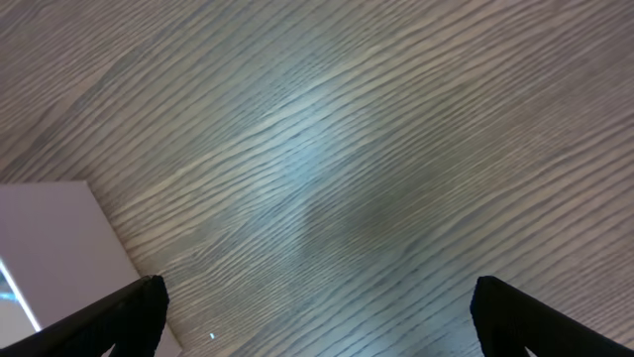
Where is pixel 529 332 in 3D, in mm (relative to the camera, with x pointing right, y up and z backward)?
(47, -34, -70)

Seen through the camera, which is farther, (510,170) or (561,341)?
(510,170)

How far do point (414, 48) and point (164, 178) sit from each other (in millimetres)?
257

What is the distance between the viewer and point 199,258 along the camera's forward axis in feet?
0.983

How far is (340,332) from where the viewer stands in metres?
0.292

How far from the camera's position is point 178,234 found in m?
0.301

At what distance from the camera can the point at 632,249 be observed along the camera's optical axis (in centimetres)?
27.3

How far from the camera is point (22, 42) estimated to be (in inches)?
12.08

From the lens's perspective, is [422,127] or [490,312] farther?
[422,127]

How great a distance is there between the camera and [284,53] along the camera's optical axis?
0.952 ft

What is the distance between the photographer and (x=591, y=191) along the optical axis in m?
0.275

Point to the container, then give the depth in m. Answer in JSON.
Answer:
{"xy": [50, 243], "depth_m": 0.236}

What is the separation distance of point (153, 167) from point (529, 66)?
0.350 meters

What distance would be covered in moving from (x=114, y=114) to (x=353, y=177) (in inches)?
9.14

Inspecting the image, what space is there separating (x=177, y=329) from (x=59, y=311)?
111 mm

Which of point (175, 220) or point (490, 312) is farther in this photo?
point (175, 220)

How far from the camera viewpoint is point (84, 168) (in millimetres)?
305

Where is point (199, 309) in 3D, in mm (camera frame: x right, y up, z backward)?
(-108, -125, -301)
